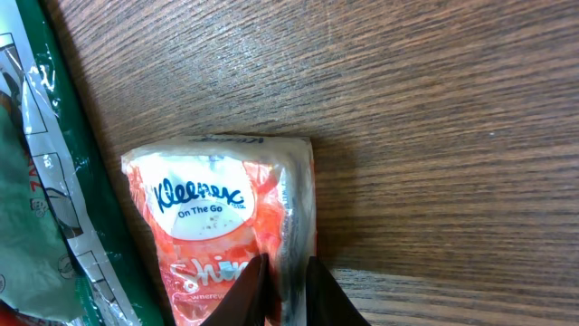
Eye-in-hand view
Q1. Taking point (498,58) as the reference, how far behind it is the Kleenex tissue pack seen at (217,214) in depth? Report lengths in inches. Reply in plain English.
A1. How much farther the Kleenex tissue pack seen at (217,214) is than point (498,58) from the camera: 0.9in.

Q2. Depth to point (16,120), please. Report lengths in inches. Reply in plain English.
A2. The camera is separated from point (16,120) by 5.0in.

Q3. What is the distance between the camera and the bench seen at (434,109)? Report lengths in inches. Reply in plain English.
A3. The distance between the lens and the bench seen at (434,109) is 2.7in.

